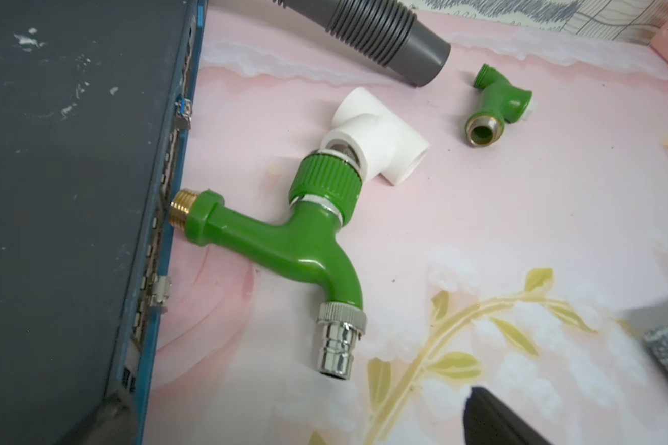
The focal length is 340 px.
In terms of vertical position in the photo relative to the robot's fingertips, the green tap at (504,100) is further up.
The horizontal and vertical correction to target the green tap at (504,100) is 17 centimetres right and 4 centimetres up.
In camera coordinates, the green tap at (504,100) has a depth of 29 centimetres.
